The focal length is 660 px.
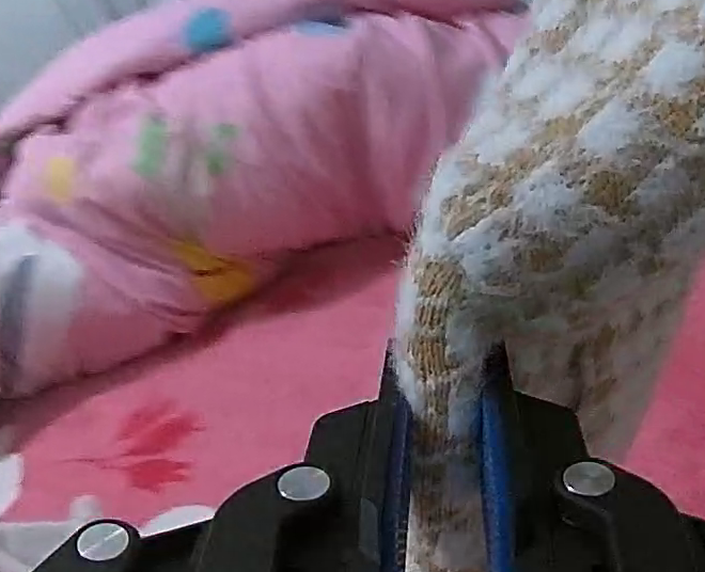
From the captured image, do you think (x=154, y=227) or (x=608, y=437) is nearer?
(x=608, y=437)

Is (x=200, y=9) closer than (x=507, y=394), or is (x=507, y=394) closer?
(x=507, y=394)

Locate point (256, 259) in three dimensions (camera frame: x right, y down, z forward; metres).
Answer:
(-0.097, -0.025, 0.665)

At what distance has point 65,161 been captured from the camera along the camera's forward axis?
0.65 m

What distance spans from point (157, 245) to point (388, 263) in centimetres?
22.8

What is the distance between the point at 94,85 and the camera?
2.276ft

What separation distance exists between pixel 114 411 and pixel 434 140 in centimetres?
43.6

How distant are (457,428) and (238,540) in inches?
1.83

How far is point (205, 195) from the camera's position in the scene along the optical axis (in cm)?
59.0

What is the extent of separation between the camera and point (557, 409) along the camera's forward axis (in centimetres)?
9.7

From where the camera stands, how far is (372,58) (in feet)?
1.77

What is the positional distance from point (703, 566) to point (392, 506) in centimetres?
4.0

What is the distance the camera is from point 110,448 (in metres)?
0.63

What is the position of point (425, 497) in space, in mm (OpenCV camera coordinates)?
(12, 38, 113)

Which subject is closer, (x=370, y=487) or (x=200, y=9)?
(x=370, y=487)

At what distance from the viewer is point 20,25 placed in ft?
6.90

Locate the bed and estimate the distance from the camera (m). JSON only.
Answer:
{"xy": [275, 378], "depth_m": 0.586}

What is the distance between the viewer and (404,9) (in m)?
0.58
